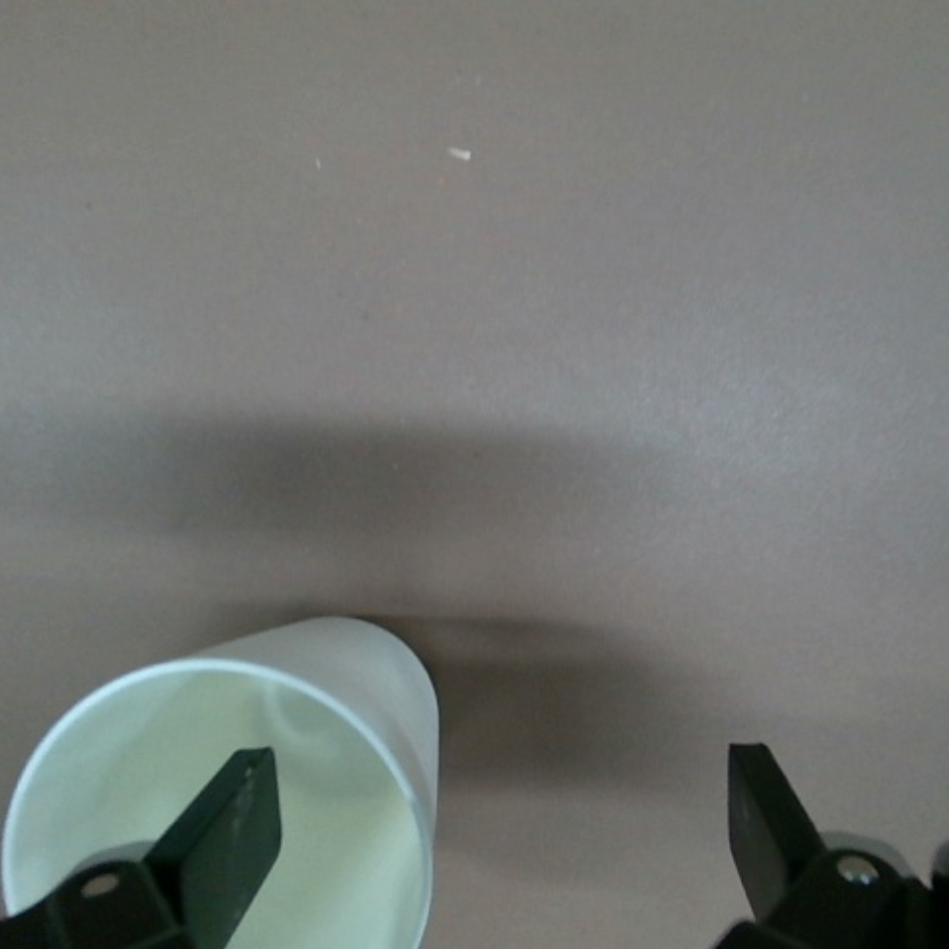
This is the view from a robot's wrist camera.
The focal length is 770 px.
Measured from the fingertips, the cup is 4 cm away.
